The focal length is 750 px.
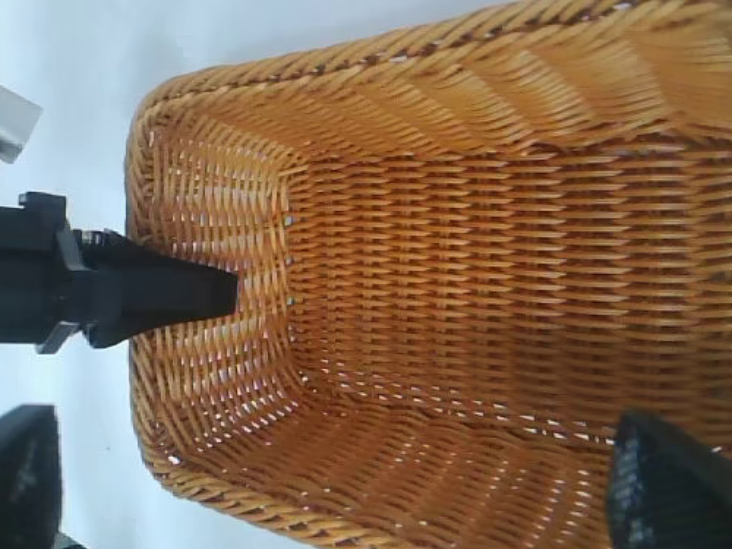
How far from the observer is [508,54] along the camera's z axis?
0.226m

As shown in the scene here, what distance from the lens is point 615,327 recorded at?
0.282 meters

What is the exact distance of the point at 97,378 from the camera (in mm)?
519

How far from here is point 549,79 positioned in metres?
0.241

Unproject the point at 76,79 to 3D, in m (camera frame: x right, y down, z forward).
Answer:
(-0.198, -0.134, 0.505)

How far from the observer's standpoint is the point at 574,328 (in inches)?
11.55

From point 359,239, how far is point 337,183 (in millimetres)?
30

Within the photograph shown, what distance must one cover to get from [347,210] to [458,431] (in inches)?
4.62

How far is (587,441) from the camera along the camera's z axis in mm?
288

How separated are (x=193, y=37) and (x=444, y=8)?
0.563 ft

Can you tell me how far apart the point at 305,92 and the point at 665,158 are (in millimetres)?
132

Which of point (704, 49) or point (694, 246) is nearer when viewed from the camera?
point (704, 49)

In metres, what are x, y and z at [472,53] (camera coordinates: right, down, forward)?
(0.033, -0.068, 0.229)

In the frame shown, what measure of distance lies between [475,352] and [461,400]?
0.022m

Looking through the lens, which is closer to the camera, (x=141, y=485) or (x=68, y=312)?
(x=68, y=312)

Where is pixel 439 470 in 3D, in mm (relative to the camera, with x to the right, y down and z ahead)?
(30, 79, 299)

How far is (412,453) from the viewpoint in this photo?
0.313m

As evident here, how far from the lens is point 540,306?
0.302 m

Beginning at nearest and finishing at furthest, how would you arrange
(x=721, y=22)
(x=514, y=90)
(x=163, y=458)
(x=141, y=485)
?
(x=721, y=22)
(x=514, y=90)
(x=163, y=458)
(x=141, y=485)

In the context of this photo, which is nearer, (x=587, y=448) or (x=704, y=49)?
(x=704, y=49)

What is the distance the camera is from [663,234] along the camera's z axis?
268mm

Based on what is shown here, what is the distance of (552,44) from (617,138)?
2.80 inches

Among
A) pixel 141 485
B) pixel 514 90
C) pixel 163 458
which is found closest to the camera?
pixel 514 90
